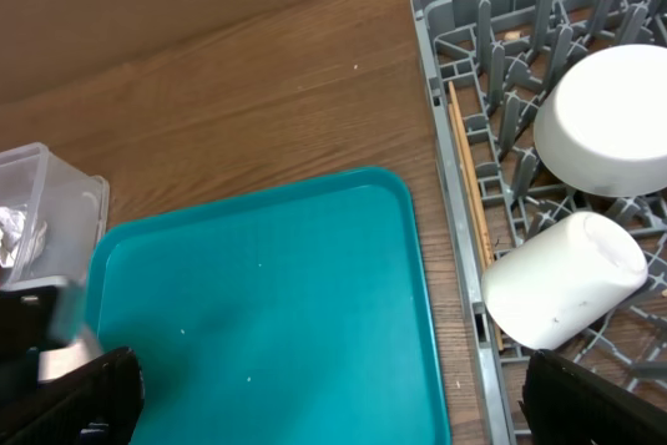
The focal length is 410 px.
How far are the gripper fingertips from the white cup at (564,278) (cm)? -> 21.2
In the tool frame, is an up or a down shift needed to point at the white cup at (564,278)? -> down
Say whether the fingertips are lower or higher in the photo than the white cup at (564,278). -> lower
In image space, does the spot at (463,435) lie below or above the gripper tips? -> below
